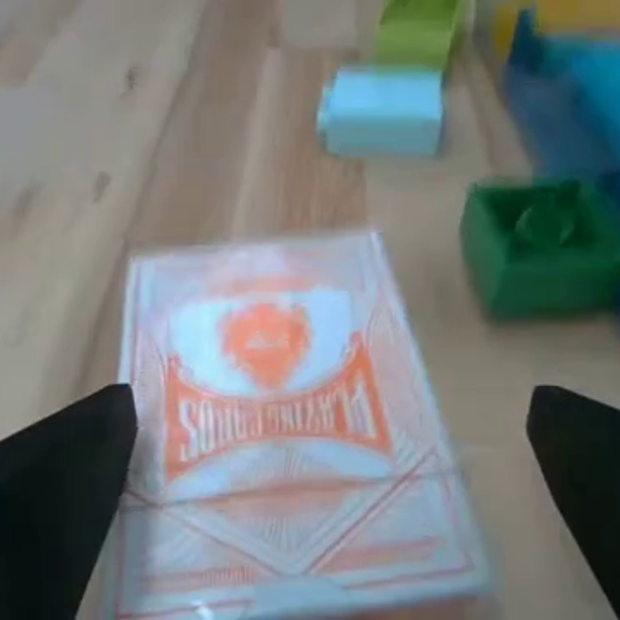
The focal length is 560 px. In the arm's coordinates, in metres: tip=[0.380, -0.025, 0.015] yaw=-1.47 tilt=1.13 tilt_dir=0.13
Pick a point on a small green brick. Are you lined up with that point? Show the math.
Small green brick: at (546, 240)
Going straight down, the gripper lands at: (339, 421)
Error right in the picture ~ 0.056 m
Error up in the picture ~ 0.049 m
Picture right, in the arm's axes = (cos(yaw), sin(yaw)) = (cos(-1.47), sin(-1.47)) = (0.101, -0.995)
Picture up, in the arm's axes = (-sin(yaw), cos(yaw)) = (0.995, 0.101)
Move = error right * picture right + error up * picture up = 0.056 * (0.101, -0.995) + 0.049 * (0.995, 0.101) = (0.054, -0.051) m
Goal = tip + move = (0.380, -0.025) + (0.054, -0.051) = (0.434, -0.076) m
Length of the move = sqrt(0.054**2 + (-0.051)**2) = 0.074 m
Lined up (within 0.02 m)? 0.074 >= 0.02, so no
